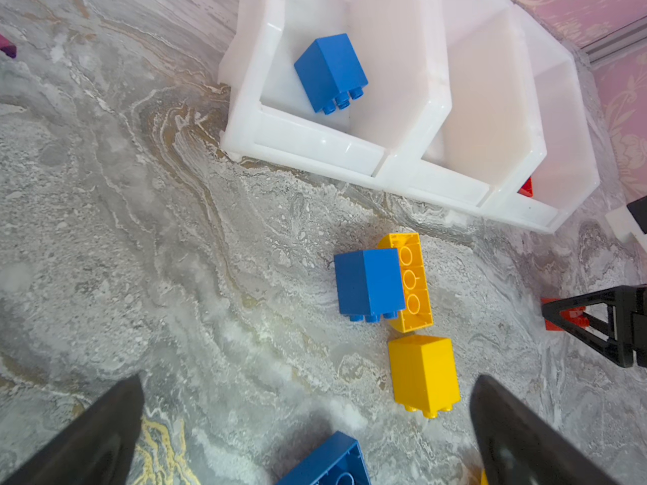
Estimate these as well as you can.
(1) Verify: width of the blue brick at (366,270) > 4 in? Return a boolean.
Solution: False
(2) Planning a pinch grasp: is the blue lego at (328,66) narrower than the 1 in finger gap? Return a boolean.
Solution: False
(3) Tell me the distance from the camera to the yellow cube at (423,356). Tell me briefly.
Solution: Around 8.8 in.
